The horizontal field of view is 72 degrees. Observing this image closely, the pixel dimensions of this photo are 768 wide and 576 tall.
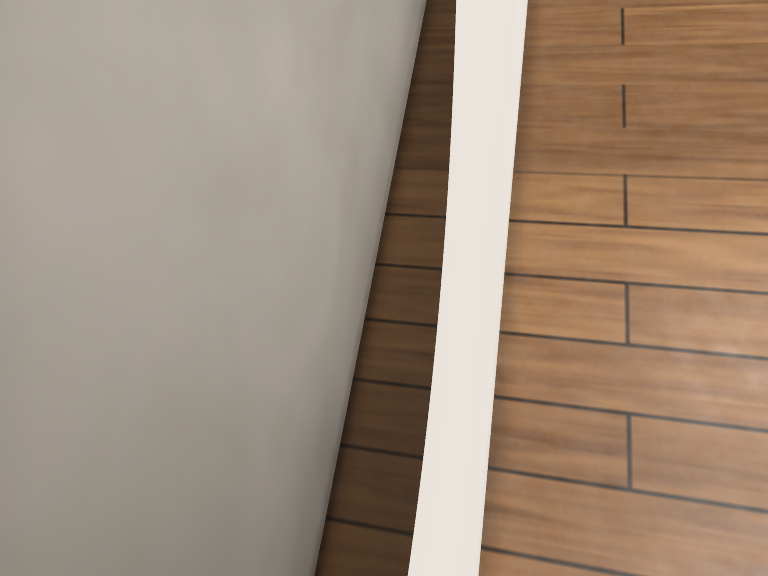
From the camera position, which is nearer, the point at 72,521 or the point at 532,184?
the point at 72,521

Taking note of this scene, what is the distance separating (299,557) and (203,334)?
54.2 centimetres

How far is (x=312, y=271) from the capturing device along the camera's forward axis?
84.8 centimetres

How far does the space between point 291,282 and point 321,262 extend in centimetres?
12.6

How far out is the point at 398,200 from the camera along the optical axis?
1.31 m

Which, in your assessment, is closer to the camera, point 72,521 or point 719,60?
point 72,521

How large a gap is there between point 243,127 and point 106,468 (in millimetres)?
376

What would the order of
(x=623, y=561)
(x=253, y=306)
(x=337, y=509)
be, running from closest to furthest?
(x=253, y=306) < (x=623, y=561) < (x=337, y=509)

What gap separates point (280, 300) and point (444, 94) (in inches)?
36.92

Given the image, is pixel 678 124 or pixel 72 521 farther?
pixel 678 124

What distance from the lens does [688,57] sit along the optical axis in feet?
4.42

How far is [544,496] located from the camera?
981mm

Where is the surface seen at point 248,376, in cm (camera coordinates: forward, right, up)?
(66.0, -17.0, -11.1)

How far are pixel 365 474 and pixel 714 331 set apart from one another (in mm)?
754

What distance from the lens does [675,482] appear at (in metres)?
0.95

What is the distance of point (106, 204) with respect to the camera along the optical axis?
405mm

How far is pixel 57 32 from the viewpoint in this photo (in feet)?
1.15

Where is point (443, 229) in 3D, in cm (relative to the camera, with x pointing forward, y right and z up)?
(125.7, 14.2, 14.0)

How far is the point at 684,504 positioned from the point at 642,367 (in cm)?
25.3

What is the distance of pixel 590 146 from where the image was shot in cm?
128.5

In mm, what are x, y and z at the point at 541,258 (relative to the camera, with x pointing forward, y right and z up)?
(1183, 354, 66)

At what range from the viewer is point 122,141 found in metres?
0.42

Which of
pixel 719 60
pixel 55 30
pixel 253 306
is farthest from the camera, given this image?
pixel 719 60
